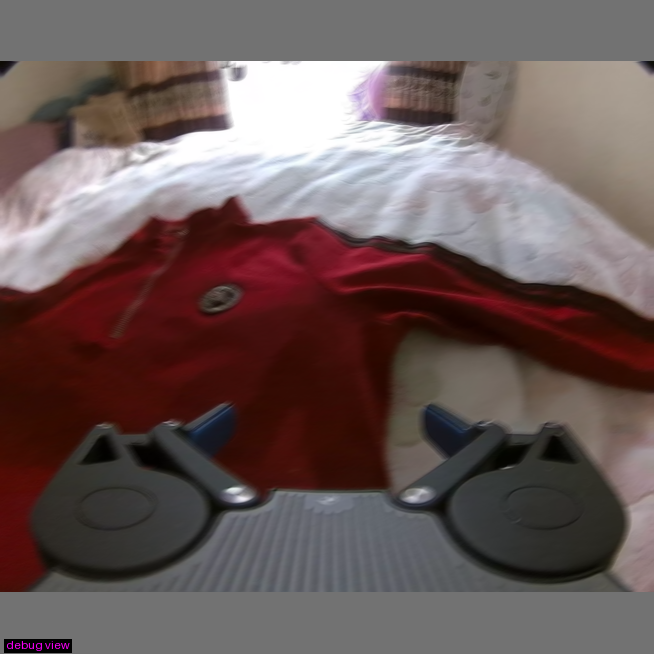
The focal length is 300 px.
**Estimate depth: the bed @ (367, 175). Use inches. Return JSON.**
{"answer_in": 18.9}

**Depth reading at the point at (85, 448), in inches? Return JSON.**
{"answer_in": 2.4}

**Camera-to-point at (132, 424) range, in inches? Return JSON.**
{"answer_in": 6.1}

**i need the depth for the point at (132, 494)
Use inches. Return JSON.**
{"answer_in": 1.9}

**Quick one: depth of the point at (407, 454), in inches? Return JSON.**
{"answer_in": 5.7}

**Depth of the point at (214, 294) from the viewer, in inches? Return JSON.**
{"answer_in": 9.1}

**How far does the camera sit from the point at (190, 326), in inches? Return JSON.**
{"answer_in": 8.2}

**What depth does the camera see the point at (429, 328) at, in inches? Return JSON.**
{"answer_in": 7.8}

